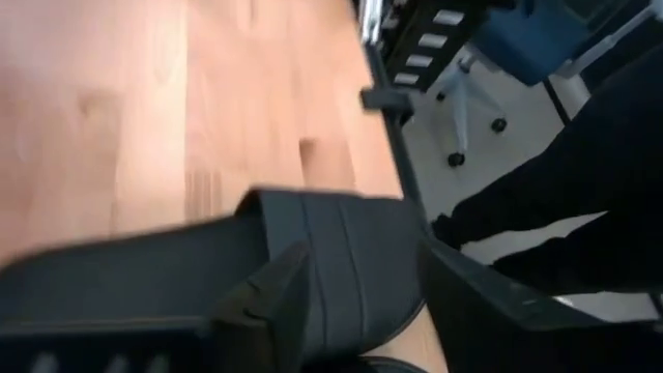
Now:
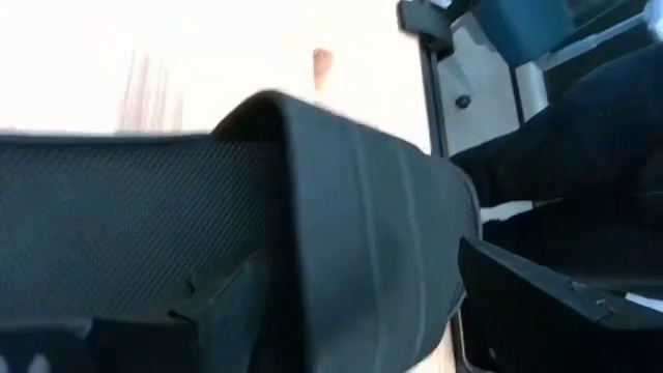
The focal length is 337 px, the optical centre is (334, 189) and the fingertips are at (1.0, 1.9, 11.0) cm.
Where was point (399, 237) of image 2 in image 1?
[341, 265]
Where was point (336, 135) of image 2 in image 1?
[294, 206]
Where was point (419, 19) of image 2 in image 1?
[380, 98]
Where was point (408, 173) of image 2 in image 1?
[347, 215]
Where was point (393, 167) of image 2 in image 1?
[335, 216]
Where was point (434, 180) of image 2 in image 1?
[375, 214]
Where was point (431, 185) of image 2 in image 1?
[371, 218]
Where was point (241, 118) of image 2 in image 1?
[242, 201]
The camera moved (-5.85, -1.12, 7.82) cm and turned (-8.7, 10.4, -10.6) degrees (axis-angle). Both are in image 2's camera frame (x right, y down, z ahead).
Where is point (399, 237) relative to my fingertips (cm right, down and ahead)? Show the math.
Match in image 1: (341, 265)
Lens distortion: small
Without the rotation = (341, 265) rotated by (8.7, -10.4, 10.6) degrees = (271, 208)
Disparity in x = 271 - 399 = -128 px
Pixels from centre = 271 - 334 = -63 px
Depth = (focal length * move right - pixels from centre * move ahead) / disparity = (337 * (-5.85) - (-63) * 7.82) / (-128) = (-1971.45 - (-492.66)) / (-128) = -1478.79 / (-128) = 11.6 cm
Right of the camera = (x - centre x) * depth / focal length = (399 - 334) * 11.6 / 337 = 2.2 cm
Down from the camera = (y - centre y) * depth / focal length = (237 - 189) * 11.6 / 337 = 1.7 cm
From the fingertips = (right, down, depth) - fingertips = (2.2, 1.7, 11.6) - (1.0, 1.9, 11.0) = (1.2, -0.2, 0.6) cm
Between the fingers? maybe
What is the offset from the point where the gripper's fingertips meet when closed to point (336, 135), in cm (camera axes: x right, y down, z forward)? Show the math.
Match in image 1: (294, 206)
Lens distortion: small
Without the rotation = (294, 206) rotated by (8.7, -10.4, 10.6) degrees = (232, 141)
Disparity in x = 232 - 336 = -104 px
Pixels from centre = 232 - 334 = -102 px
Depth = (focal length * move right - pixels from centre * move ahead) / disparity = (337 * (-5.85) - (-102) * 7.82) / (-104) = (-1971.45 - (-797.64)) / (-104) = -1173.81 / (-104) = 11.3 cm
Right of the camera = (x - centre x) * depth / focal length = (336 - 334) * 11.3 / 337 = 0.1 cm
Down from the camera = (y - centre y) * depth / focal length = (135 - 189) * 11.3 / 337 = -1.8 cm
From the fingertips = (right, down, depth) - fingertips = (0.1, -1.8, 11.3) - (1.0, 1.9, 11.0) = (-0.9, -3.7, 0.3) cm
Between the fingers? no
